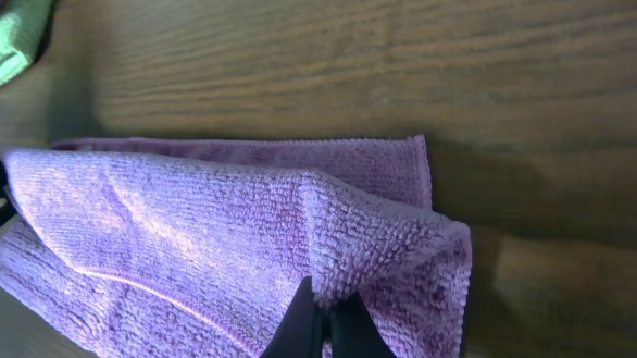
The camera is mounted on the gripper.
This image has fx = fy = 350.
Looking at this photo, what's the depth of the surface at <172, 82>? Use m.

0.211 m from the camera.

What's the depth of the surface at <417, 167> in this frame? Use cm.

About 12.1 cm.

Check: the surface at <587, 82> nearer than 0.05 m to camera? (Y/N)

N

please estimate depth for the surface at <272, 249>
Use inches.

5.1 in from the camera.

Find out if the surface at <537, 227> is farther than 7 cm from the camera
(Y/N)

Y

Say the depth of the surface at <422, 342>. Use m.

0.105 m from the camera.

